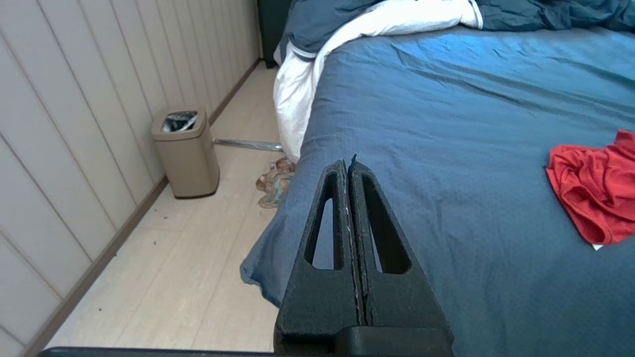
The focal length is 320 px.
Operator: What's the camera's distance to the surface at (x=592, y=197)?
A) 36.7 cm B) 21.3 cm C) 12.4 cm D) 63.1 cm
Robot: A)
Operator: What's the camera's distance to the surface at (x=40, y=318)?
A) 79.0 cm B) 41.8 cm
Robot: A)
Operator: Depth estimate for the surface at (x=253, y=229), please.
A) 52.0 cm B) 104.7 cm
Robot: B)
Operator: What's the range from the camera to the surface at (x=185, y=194)?
A) 114.4 cm B) 250.4 cm
Robot: A)
Operator: Please tell me the depth of the surface at (x=473, y=326) as seen from the camera.
A) 10.0 cm B) 38.7 cm C) 24.6 cm D) 15.7 cm
Robot: B)
Operator: What is the range offset of the surface at (x=233, y=91) behind the surface at (x=22, y=277)?
A) 211.0 cm B) 100.8 cm
Robot: B)
